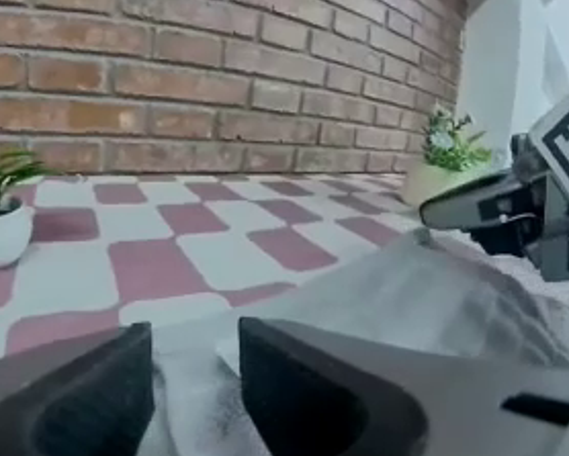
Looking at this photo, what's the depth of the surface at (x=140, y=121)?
Its depth is about 40.7cm.
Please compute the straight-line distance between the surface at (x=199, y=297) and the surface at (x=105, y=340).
Best guess: 12.6cm.
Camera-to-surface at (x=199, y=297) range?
Estimated at 21.3cm.
